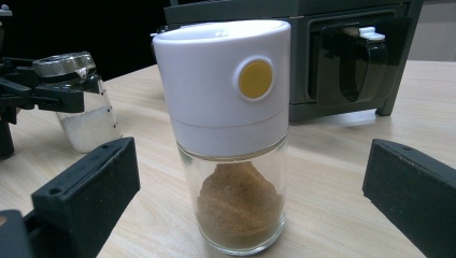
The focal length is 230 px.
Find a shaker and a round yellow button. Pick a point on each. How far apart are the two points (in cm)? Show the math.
Shaker: pixel (224, 59), depth ≈ 8.2 cm
Round yellow button: pixel (255, 77), depth ≈ 8.7 cm
Gap across the image ≈ 1.3 cm
Depth gap = 8.7 − 8.2 = 0.5 cm
Distance = √(gap across the image² + depth gap²) = √(1.3² + 0.5²) = 1.4 cm
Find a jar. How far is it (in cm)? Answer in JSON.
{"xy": [66, 71], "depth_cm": 24.3}
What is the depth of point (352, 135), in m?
0.258
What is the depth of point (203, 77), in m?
0.086
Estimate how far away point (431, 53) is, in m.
1.415
